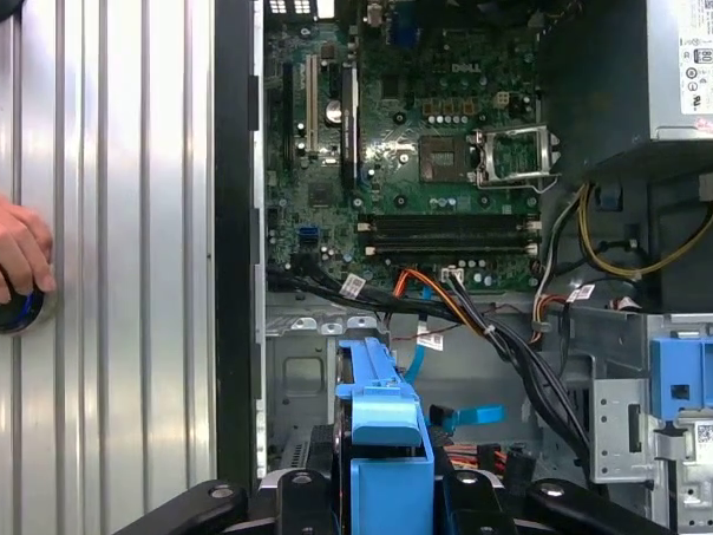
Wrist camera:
Say which is more distant from the camera: the spot at <623, 299> or the spot at <137, 122>.
Answer:
The spot at <137, 122> is further away.
Say which is more distant from the camera: the spot at <103, 462> or the spot at <348, 180>.
Answer:
The spot at <103, 462> is further away.
Say which is more distant from the camera: the spot at <95, 519> or the spot at <239, 470>.
Answer:
The spot at <95, 519> is further away.
Let me know whether the spot at <15, 187> is farther from the camera than 200 mm.
Answer:
Yes
